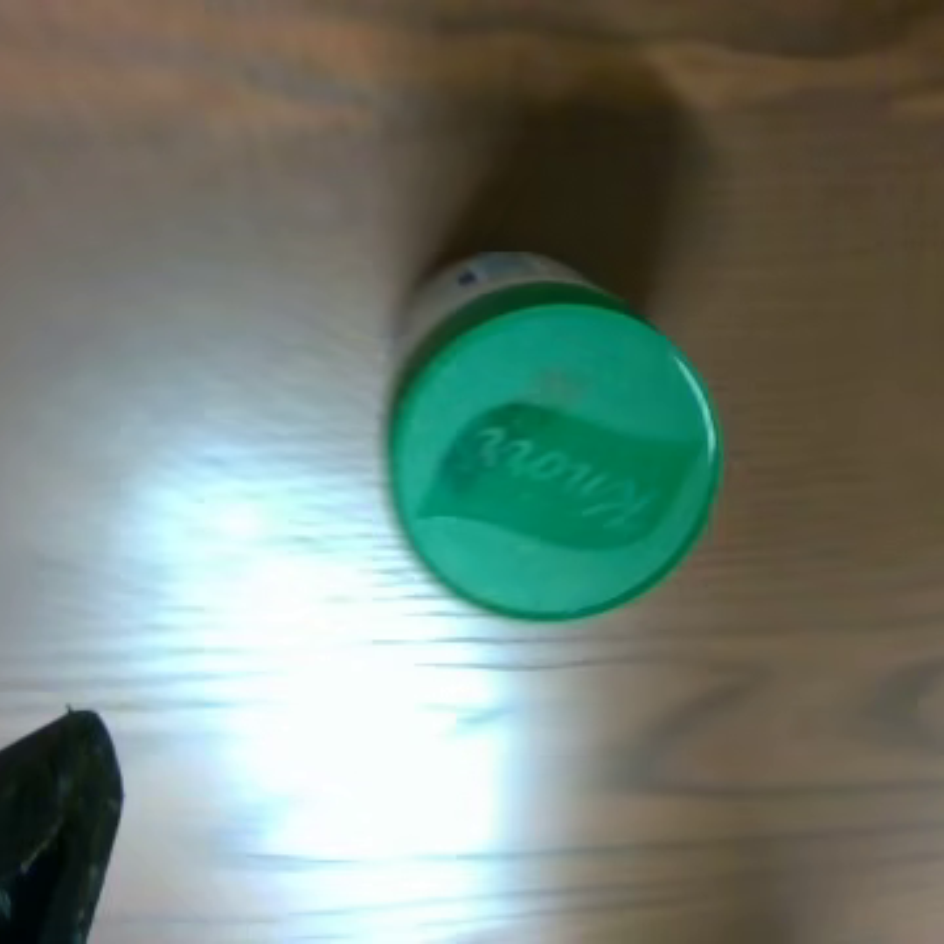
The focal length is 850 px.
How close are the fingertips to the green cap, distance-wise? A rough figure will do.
8 cm.
